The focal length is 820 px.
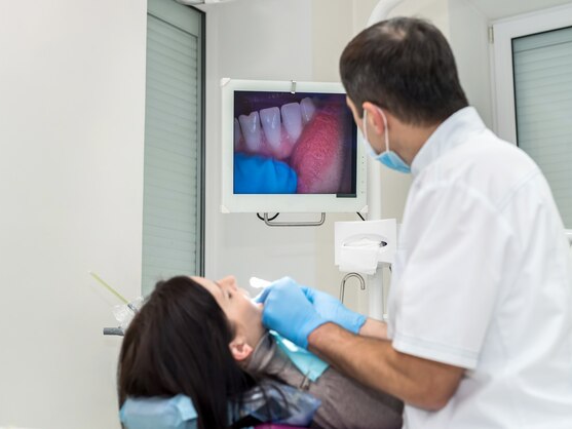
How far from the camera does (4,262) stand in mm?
2303

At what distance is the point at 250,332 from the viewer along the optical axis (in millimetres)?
1548

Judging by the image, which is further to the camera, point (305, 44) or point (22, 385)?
point (305, 44)

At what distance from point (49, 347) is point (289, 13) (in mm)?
1907

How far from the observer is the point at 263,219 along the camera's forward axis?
2.87 meters

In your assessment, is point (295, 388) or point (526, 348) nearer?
point (526, 348)

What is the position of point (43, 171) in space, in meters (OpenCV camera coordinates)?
(-0.72, -0.13, 2.45)

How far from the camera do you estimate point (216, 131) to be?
3782 mm

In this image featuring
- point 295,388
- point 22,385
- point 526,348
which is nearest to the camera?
point 526,348

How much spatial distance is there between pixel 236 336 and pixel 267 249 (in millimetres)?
2055

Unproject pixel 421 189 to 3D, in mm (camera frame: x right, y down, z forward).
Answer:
(213, -40, 1288)

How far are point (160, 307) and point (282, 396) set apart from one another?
270 mm

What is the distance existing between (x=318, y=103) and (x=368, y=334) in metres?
1.34

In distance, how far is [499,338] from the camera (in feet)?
4.04

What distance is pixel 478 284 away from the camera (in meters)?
1.20

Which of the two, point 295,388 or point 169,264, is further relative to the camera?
point 169,264

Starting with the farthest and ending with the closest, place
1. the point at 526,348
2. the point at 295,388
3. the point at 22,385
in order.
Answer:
1. the point at 22,385
2. the point at 295,388
3. the point at 526,348

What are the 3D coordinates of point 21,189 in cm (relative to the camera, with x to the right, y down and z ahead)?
(-76, -7, 237)

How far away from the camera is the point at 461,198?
1.23m

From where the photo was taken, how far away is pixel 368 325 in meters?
1.66

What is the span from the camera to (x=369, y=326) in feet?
5.42

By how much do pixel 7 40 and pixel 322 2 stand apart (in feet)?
5.42

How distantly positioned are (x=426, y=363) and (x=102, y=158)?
1.70 m
